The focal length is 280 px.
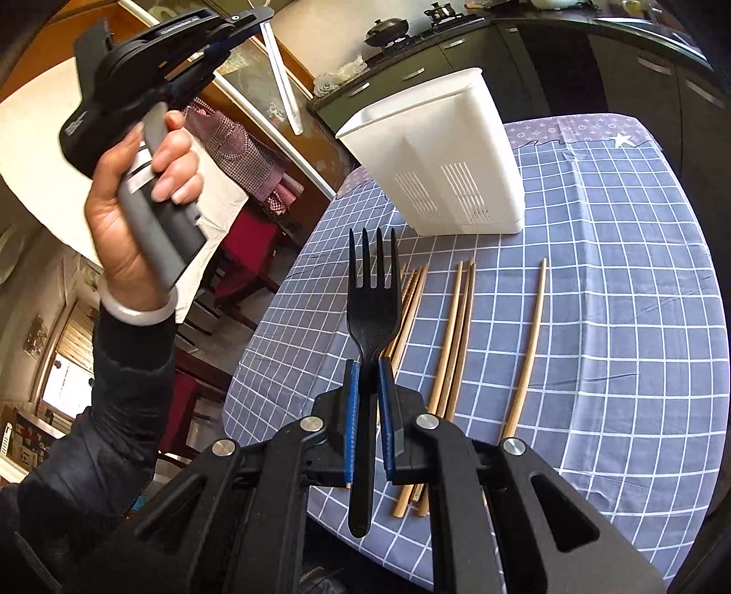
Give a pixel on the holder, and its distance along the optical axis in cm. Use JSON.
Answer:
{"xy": [438, 155], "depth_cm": 20.3}

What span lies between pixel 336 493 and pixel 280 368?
0.612 feet

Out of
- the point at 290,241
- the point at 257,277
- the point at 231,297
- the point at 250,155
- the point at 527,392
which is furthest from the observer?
the point at 290,241

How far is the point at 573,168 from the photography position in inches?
9.09

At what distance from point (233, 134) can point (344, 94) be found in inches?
29.54

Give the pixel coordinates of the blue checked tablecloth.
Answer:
(616, 273)

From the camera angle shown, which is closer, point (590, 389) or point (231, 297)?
point (590, 389)

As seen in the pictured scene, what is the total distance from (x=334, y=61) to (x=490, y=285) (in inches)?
85.91

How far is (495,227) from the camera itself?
0.823 ft

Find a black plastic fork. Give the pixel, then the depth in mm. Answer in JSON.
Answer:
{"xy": [373, 292], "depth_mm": 135}

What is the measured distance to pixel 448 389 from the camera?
208 millimetres

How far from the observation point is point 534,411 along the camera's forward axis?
0.160 meters

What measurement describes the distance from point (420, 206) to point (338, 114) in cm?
159.4

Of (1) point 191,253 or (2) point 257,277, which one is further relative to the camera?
(2) point 257,277

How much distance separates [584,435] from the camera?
127mm

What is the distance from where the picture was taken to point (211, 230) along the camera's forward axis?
1016 mm

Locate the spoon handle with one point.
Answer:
(283, 87)

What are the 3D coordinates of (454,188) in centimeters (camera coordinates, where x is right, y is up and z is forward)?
(8.2, 10.1, 23.0)

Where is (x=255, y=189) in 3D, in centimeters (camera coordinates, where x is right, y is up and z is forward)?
(-52.3, 54.6, 122.4)

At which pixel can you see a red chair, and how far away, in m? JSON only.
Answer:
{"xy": [246, 246], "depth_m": 1.307}

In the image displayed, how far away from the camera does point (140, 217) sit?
0.121 m

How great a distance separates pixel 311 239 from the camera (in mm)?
502
